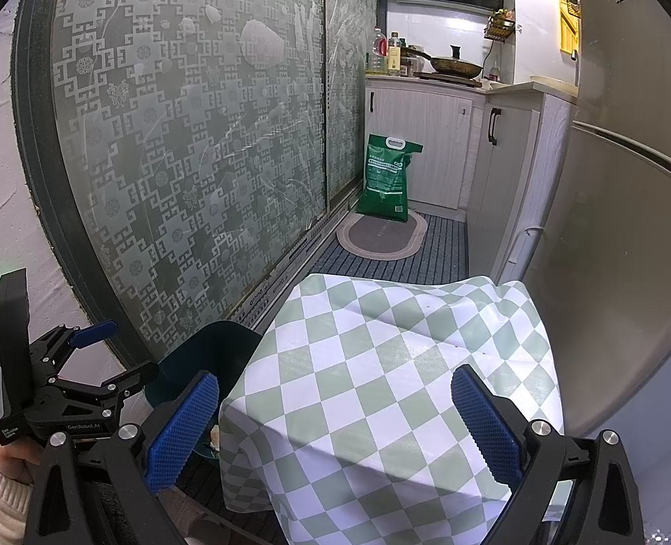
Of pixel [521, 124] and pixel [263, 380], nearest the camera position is pixel [263, 380].
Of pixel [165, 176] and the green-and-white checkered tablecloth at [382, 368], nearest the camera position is the green-and-white checkered tablecloth at [382, 368].
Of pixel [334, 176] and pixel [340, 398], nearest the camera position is pixel [340, 398].
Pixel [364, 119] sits 1329mm from the camera.
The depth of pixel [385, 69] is 1180mm.
